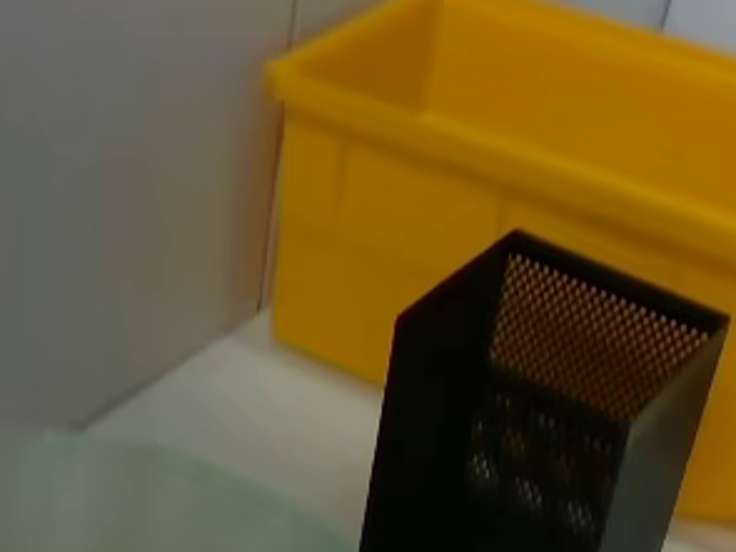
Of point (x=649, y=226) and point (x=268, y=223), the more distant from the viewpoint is point (x=268, y=223).
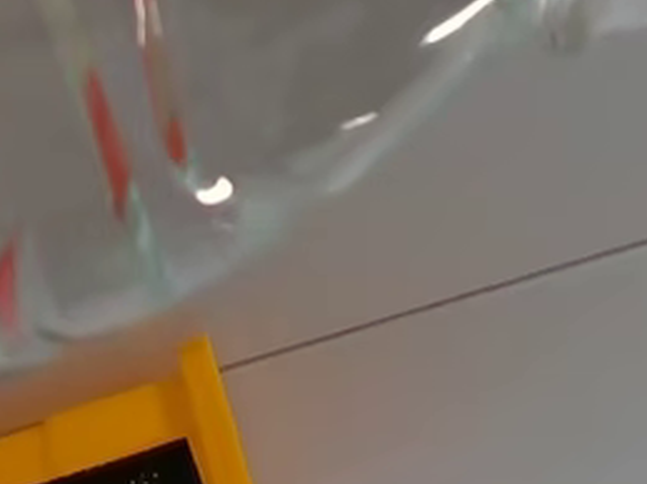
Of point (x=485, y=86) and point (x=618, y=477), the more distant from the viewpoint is point (x=618, y=477).
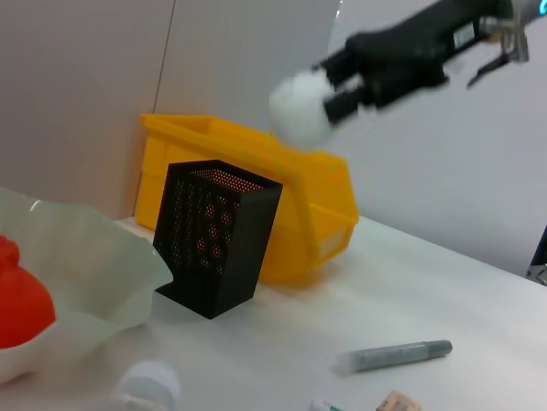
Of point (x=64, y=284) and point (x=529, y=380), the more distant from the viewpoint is point (x=529, y=380).
